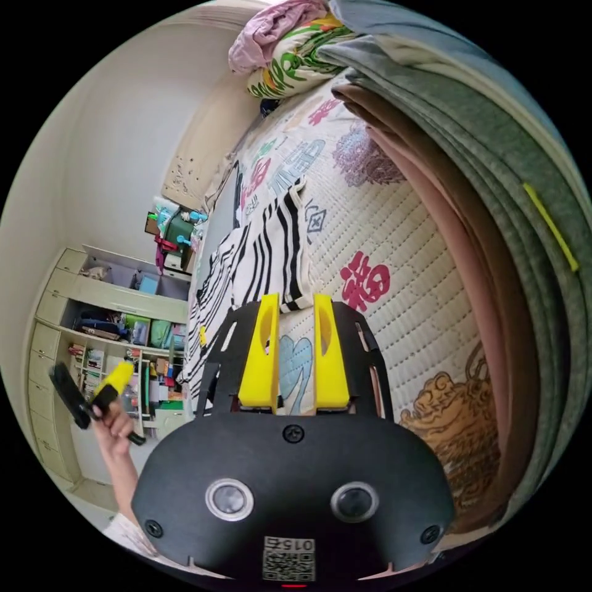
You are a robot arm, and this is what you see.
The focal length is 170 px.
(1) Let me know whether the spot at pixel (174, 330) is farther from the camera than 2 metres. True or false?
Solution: true
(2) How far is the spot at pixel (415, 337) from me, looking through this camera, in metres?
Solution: The depth is 0.14 metres.
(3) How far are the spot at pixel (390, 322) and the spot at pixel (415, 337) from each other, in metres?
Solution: approx 0.03 metres
